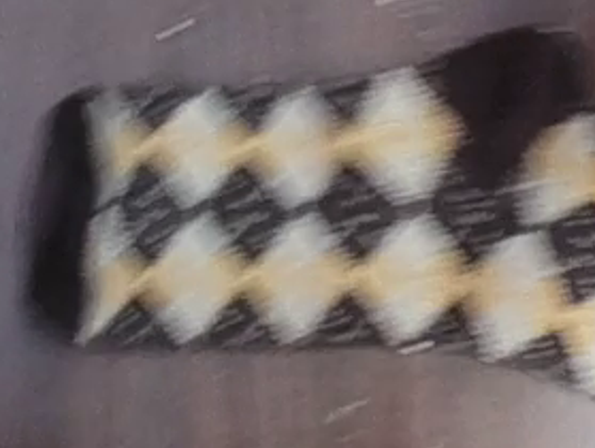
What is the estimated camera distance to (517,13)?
0.206 meters

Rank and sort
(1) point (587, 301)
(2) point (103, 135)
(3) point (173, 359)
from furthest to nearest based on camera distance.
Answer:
(2) point (103, 135) > (3) point (173, 359) > (1) point (587, 301)

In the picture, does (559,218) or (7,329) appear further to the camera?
(7,329)

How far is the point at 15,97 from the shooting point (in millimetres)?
239

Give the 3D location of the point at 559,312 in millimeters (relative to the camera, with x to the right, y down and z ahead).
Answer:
(71, 24, 186)

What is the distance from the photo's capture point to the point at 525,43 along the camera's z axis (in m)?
0.203

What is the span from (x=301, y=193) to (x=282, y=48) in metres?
0.048

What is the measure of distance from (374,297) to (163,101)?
9.2 centimetres

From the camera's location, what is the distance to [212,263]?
0.690 feet

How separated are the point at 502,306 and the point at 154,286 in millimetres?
102

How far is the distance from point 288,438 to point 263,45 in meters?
0.119

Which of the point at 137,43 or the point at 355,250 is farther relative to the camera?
the point at 137,43

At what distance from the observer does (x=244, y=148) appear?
21.6 cm

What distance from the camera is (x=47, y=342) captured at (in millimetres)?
218

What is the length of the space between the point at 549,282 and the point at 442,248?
31 mm

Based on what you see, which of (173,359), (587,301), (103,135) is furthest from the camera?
(103,135)

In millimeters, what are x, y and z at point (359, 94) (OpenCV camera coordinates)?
(18, -39, 211)

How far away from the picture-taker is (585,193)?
7.51 inches

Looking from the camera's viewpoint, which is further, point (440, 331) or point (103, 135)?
point (103, 135)

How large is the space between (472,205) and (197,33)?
0.344 feet

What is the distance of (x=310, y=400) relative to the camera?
0.196 m

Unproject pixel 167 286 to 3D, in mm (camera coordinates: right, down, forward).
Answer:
(-39, 19, 212)

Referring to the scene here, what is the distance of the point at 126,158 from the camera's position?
0.734ft
